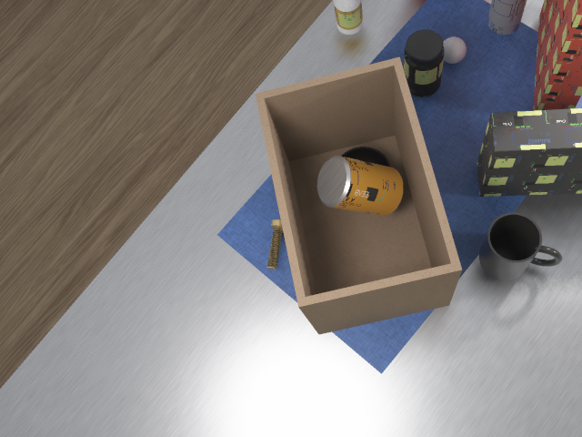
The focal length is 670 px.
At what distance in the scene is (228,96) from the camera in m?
2.042

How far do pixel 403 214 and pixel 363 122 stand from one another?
0.157 metres

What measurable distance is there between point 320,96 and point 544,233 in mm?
401

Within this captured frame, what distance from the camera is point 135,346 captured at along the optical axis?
106.0cm

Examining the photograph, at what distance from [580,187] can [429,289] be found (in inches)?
12.55

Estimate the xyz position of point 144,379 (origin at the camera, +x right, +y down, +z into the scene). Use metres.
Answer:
(-0.227, 0.248, 1.041)

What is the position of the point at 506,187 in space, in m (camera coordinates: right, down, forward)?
(0.322, -0.047, 1.008)

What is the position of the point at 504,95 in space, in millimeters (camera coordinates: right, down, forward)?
(347, -201, 1098)

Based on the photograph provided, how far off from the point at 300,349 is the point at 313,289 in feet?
0.339

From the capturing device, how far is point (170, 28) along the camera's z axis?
7.063ft

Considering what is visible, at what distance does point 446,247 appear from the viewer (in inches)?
32.02

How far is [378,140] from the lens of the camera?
1.103 meters

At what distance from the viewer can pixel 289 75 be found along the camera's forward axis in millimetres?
1171

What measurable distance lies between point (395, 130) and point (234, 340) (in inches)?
16.46

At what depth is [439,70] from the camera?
3.455 ft

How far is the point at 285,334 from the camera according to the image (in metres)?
1.030

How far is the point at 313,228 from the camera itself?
107.2 centimetres
